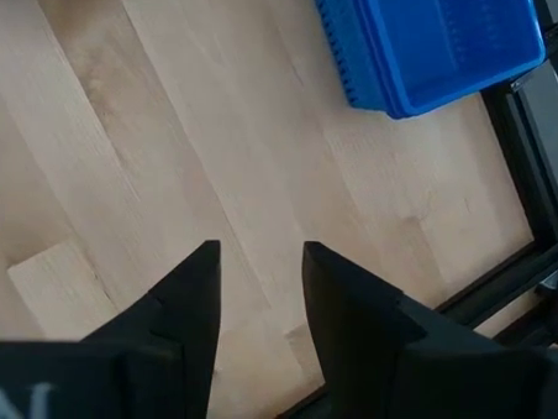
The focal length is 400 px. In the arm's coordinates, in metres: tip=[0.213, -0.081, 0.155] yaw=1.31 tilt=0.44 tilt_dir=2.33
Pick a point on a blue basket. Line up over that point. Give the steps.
Blue basket: at (435, 36)
Going straight down, the gripper lands at: (178, 227)
Gap right in the picture ≈ 0.191 m
Gap up in the picture ≈ 0.143 m
Picture right, in the arm's axes = (cos(yaw), sin(yaw)) = (cos(1.31), sin(1.31)) = (0.258, 0.966)
Picture up, in the arm's axes = (-sin(yaw), cos(yaw)) = (-0.966, 0.258)
Move = gap right × picture right + gap up × picture up = 0.191 × (0.258, 0.966) + 0.143 × (-0.966, 0.258) = (-0.089, 0.221) m
New position = tip + move = (0.213, -0.081) + (-0.089, 0.221) = (0.124, 0.140) m
Distance to move = √((-0.089)² + 0.221²) = 0.238 m
Lined up to begin with (within 0.02 m)? 0.238 ≥ 0.02, so no
